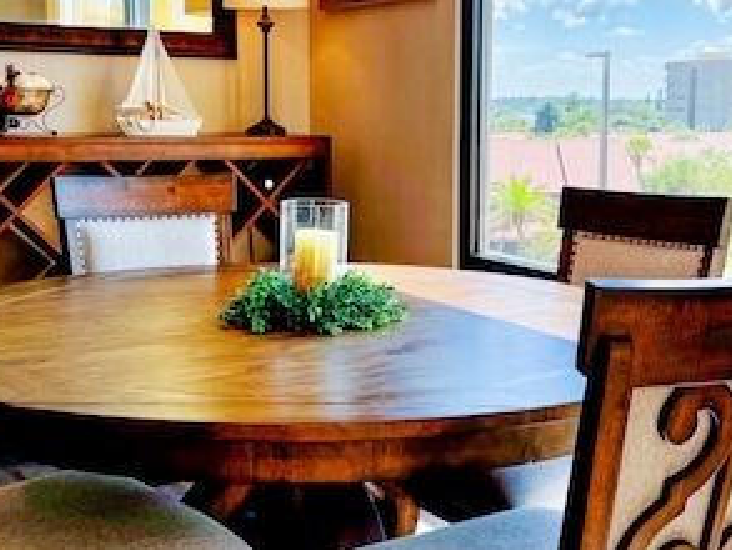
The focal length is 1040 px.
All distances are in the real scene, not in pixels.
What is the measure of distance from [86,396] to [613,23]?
1.94 metres

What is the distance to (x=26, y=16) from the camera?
3620mm

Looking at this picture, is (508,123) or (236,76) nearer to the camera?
(508,123)

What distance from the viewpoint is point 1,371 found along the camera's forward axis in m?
1.50

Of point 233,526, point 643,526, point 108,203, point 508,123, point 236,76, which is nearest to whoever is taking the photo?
point 643,526

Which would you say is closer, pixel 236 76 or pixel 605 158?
pixel 605 158

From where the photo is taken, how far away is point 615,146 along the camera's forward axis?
2797mm

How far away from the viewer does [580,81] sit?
2909 millimetres

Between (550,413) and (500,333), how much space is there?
1.47ft

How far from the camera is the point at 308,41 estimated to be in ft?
13.4

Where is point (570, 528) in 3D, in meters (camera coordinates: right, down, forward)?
(0.21, 0.26, 1.06)

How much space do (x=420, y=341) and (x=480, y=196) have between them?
1696 mm

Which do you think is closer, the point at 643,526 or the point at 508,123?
the point at 643,526

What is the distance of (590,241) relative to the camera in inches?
95.3

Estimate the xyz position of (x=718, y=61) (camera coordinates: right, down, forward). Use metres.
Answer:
(0.83, -0.50, 2.43)

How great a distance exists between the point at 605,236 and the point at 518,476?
0.68m

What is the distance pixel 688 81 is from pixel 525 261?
2.72 feet

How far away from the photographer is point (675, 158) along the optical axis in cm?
259

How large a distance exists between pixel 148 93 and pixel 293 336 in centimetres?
221

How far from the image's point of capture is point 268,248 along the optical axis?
403cm

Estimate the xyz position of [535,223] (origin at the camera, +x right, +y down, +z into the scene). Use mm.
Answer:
(515, -156, 3150)

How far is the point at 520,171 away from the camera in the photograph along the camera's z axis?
319 centimetres

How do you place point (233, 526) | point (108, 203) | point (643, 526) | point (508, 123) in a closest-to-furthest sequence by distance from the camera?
point (643, 526), point (233, 526), point (108, 203), point (508, 123)
